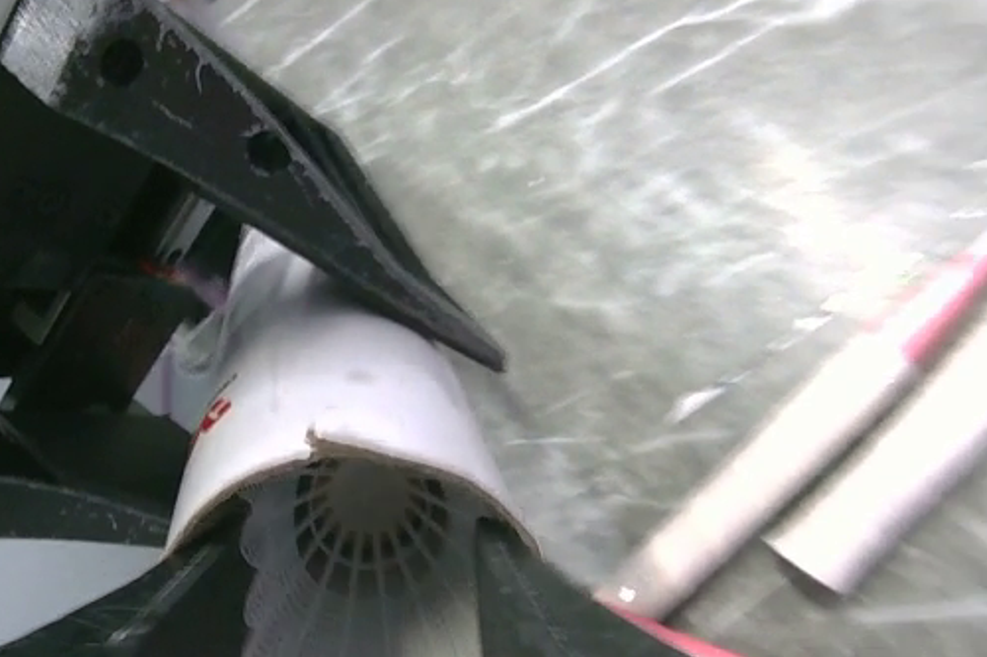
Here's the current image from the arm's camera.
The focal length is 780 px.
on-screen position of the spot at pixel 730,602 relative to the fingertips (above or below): Below.
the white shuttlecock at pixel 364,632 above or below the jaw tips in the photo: Below.
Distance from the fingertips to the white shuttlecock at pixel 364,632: 0.024 m.
